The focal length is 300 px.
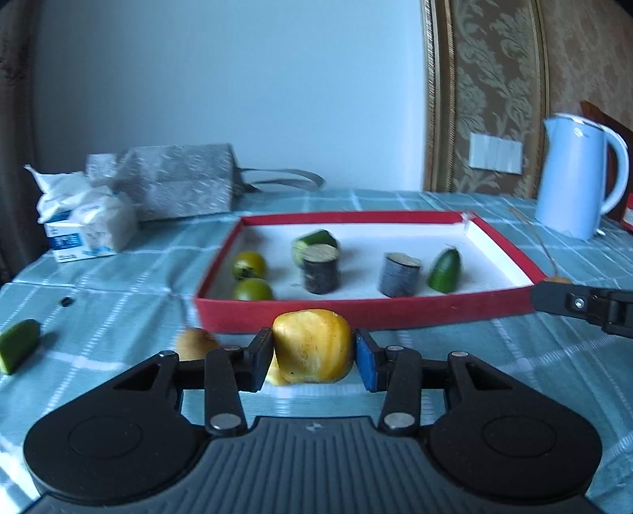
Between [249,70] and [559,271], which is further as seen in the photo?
[249,70]

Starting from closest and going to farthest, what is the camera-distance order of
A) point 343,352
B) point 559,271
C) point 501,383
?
point 501,383 < point 343,352 < point 559,271

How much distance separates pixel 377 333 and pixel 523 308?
14.4cm

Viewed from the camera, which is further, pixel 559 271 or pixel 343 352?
pixel 559 271

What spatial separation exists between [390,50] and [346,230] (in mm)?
564

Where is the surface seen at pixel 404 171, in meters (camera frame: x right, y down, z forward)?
(0.244, -0.245, 0.739)

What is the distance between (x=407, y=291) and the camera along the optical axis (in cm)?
25.2

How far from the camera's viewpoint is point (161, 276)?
0.978 feet

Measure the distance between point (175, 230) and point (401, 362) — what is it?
0.425 meters

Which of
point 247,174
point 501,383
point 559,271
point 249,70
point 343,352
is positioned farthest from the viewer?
point 249,70

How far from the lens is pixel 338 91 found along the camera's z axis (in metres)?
0.645

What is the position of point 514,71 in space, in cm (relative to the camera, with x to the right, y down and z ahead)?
(53.2, -50.9, 52.2)

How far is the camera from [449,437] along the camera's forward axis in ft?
0.170

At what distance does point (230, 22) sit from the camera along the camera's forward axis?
55.0cm

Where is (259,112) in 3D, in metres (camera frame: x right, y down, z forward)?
(-0.135, -0.381, 0.669)

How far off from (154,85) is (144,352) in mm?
757

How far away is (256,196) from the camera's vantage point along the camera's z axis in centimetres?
57.3

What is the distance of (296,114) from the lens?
2.207 feet

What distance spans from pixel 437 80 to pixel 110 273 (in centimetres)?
73.2

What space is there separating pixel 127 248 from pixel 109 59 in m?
0.685

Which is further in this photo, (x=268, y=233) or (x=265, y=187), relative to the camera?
(x=265, y=187)

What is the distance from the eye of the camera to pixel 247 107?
661mm

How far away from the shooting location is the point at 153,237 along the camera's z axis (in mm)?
407
